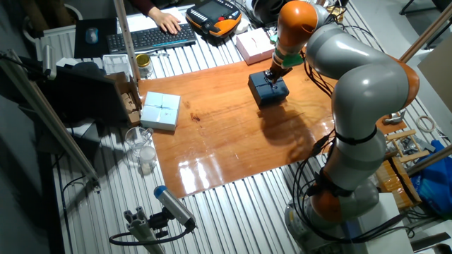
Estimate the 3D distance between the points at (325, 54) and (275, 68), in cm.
42.1
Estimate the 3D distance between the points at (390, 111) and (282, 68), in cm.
55.0
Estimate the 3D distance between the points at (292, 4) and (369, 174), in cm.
56.6
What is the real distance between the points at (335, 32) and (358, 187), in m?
0.44
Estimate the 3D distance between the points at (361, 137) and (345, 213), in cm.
27.2
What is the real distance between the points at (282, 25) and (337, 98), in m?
0.39
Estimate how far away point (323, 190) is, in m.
0.95
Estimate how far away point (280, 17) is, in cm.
105.6
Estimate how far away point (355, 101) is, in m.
0.75
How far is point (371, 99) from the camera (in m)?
0.74
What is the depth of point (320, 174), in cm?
97.7
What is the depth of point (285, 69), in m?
1.27
